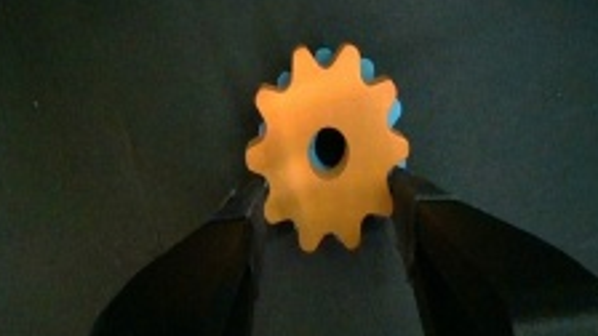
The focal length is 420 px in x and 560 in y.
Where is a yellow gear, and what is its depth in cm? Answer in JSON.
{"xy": [319, 201], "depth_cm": 13.5}
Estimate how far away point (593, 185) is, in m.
0.165
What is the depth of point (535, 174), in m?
0.164
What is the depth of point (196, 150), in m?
0.160
